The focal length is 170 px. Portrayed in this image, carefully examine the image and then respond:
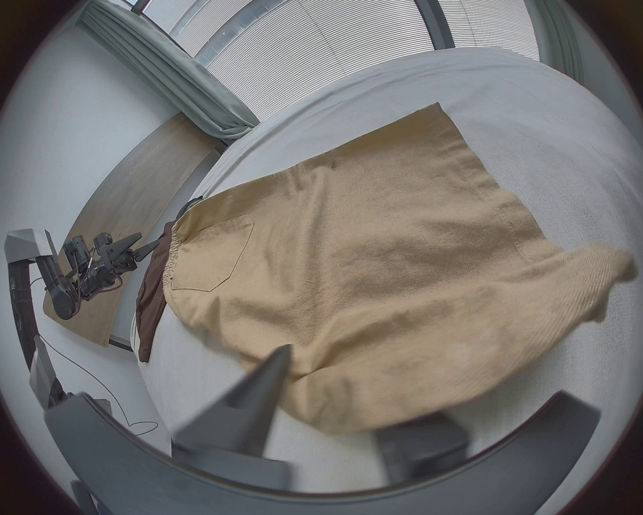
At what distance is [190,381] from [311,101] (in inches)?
36.30

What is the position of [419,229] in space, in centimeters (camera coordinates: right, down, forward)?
(7.1, -2.1, 11.5)

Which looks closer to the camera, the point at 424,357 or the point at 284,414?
the point at 424,357

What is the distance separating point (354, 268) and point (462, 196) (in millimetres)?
102

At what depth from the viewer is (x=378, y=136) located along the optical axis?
0.517 feet

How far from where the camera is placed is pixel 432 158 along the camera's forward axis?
13.4cm

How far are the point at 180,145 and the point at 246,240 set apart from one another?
123.7 cm

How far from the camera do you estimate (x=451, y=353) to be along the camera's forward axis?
7.0 cm

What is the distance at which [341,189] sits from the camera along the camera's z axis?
0.177 m

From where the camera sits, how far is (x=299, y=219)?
0.180 metres

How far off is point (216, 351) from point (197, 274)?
0.340ft

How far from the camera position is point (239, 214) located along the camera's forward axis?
0.244m

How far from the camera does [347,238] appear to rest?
147 mm

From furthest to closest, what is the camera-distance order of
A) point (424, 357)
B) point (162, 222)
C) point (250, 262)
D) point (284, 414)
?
point (162, 222) → point (250, 262) → point (284, 414) → point (424, 357)

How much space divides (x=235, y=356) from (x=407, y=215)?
0.669ft

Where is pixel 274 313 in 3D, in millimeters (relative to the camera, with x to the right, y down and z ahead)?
(-38, 45, 136)

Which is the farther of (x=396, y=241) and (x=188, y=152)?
(x=188, y=152)

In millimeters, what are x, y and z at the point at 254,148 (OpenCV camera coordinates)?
(-229, -375, 512)

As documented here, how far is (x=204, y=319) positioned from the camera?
0.496 ft

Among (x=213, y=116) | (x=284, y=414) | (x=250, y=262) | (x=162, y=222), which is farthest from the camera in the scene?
(x=213, y=116)

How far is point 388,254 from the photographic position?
12.0cm

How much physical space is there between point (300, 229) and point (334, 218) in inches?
1.37

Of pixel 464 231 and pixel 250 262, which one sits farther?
pixel 250 262
